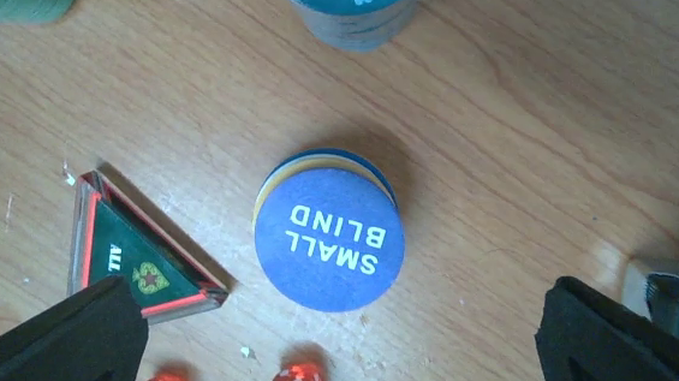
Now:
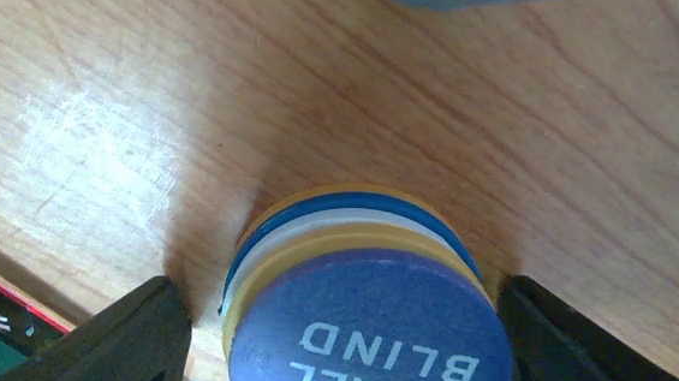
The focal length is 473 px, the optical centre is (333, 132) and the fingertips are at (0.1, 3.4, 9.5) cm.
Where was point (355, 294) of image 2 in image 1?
[317, 188]
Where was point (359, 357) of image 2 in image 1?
[321, 227]
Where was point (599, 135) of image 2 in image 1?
[458, 116]
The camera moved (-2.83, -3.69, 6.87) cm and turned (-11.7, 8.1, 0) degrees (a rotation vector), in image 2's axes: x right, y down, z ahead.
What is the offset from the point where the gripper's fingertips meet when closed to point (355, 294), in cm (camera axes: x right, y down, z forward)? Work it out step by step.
Same point in image 1: (317, 188)
Lens distortion: small
Corrected for the turn = (317, 188) rotated by (11.7, -8.1, 0) degrees = (249, 91)
Disparity in y = 91 - 294 = -203 px
Pixels from centre = 91 - 132 = -41 px
Depth = (focal length * move down - pixels from centre * move ahead) / disparity = (473 * (-3.69) - (-41) * 6.87) / (-203) = (-1745.37 - (-281.67)) / (-203) = -1463.7 / (-203) = 7.2 cm
Right of the camera = (x - centre x) * depth / focal length = (355 - 333) * 7.2 / 473 = 0.3 cm
Down from the camera = (y - centre y) * depth / focal length = (294 - 132) * 7.2 / 473 = 2.5 cm
From the fingertips = (right, down, depth) - fingertips = (0.3, 2.5, 7.2) - (0.1, 3.4, 9.5) = (0.2, -0.9, -2.3) cm
Between the fingers? maybe
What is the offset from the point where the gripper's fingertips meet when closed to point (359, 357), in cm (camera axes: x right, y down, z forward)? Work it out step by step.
Same point in image 1: (321, 227)
Lens distortion: small
Corrected for the turn = (321, 227) rotated by (11.7, -8.1, 0) degrees = (254, 130)
Disparity in y = 130 - 357 = -227 px
Pixels from centre = 130 - 132 = -2 px
Depth = (focal length * move down - pixels from centre * move ahead) / disparity = (473 * (-3.69) - (-2) * 6.87) / (-227) = (-1745.37 - (-13.74)) / (-227) = -1731.63 / (-227) = 7.6 cm
Right of the camera = (x - centre x) * depth / focal length = (359 - 333) * 7.6 / 473 = 0.4 cm
Down from the camera = (y - centre y) * depth / focal length = (357 - 132) * 7.6 / 473 = 3.6 cm
From the fingertips = (right, down, depth) - fingertips = (0.4, 3.6, 7.6) - (0.1, 3.4, 9.5) = (0.3, 0.2, -1.9) cm
Between the fingers? yes
